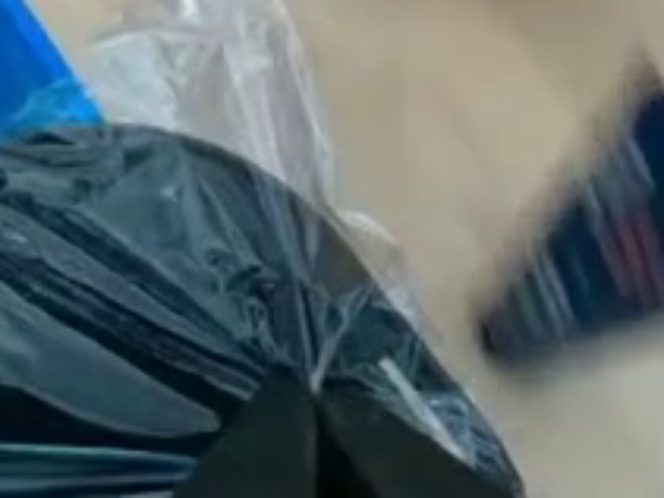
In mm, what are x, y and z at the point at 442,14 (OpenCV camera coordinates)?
(31, -70, 309)

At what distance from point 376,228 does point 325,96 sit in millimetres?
42

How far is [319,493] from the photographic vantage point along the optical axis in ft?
0.283

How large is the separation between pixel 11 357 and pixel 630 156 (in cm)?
12.9

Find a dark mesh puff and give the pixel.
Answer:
(89, 382)

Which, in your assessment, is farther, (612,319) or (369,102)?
(369,102)

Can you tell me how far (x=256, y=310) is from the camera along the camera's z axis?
0.116m

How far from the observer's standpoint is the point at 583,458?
26.8 cm

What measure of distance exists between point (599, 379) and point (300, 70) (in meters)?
0.117

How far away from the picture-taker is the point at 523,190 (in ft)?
0.957

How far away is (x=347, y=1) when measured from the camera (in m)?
0.307

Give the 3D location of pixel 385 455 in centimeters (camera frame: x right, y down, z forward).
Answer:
(0.4, 1.7, 8.5)

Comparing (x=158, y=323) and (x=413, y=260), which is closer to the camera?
(x=158, y=323)

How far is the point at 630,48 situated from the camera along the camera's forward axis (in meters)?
0.311

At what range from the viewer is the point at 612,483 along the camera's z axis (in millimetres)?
267

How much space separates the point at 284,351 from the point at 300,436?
2.6 centimetres

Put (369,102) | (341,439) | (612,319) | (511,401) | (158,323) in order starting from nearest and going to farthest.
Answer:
(341,439) → (158,323) → (612,319) → (511,401) → (369,102)

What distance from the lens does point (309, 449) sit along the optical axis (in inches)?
3.41
